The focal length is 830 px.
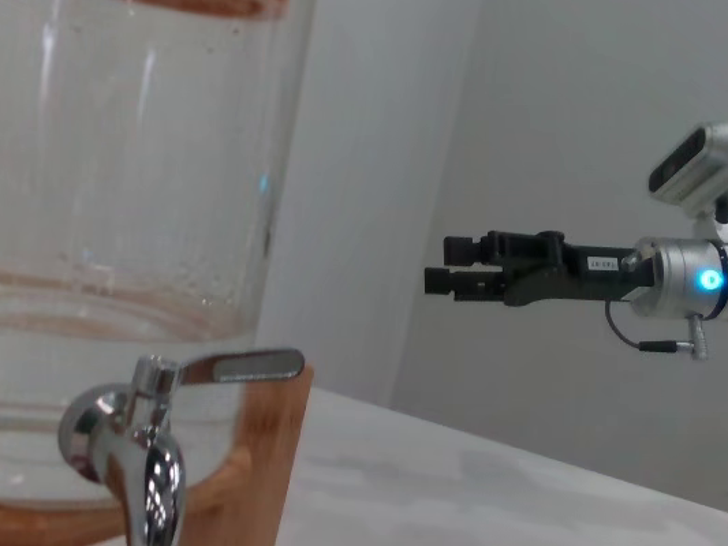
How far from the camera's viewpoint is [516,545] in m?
0.567

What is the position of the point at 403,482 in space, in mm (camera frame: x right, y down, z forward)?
(30, 160, 634)

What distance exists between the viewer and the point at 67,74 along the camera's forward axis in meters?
0.284

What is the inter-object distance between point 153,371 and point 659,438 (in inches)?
46.97

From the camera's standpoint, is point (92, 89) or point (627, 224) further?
point (627, 224)

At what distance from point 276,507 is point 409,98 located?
2.852 feet

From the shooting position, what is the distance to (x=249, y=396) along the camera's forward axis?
367 mm

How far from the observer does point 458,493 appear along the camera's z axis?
2.085 ft

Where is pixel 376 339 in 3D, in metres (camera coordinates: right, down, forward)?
(0.019, 0.105, 1.309)

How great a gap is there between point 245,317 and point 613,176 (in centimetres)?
106.5

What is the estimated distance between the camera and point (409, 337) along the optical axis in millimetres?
1424

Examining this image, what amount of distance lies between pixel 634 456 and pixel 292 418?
3.482ft

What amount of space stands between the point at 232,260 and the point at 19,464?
0.329 ft

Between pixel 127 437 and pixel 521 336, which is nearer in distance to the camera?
pixel 127 437

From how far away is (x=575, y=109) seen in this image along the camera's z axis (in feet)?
4.245

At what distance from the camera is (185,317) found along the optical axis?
0.991 feet

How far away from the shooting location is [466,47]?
4.402ft

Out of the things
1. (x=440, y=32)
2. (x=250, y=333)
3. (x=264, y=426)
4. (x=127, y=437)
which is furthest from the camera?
(x=440, y=32)

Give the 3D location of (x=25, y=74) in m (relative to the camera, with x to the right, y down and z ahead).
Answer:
(-0.114, -0.067, 0.284)

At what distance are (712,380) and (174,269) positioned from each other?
3.789 ft

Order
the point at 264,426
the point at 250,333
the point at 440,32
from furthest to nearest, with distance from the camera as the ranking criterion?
the point at 440,32
the point at 264,426
the point at 250,333

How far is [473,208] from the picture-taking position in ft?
4.455

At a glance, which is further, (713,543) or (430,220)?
(430,220)
